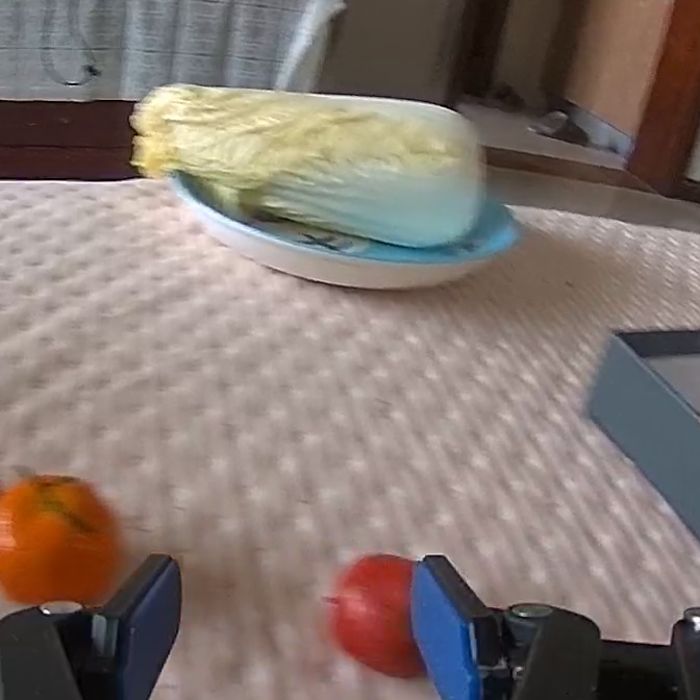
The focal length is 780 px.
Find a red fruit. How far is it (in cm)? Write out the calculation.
Position in the image: (373, 614)
Edges: (367, 555), (377, 673)
Size in pixels = sqrt((377 - 367)**2 + (673 - 555)**2) = 118 px
Physical size ~ 3.3 cm
Depth = focal length * physical size / size in pixels = 780 * 3.3 / 118 = 21.8 cm
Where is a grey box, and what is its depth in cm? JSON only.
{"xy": [665, 446], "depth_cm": 29.1}
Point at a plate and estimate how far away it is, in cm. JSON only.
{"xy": [352, 265], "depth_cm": 37.4}
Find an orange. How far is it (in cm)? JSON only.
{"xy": [44, 535], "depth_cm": 19.6}
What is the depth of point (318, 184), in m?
0.411
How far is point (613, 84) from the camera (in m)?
2.939
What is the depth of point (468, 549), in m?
0.257
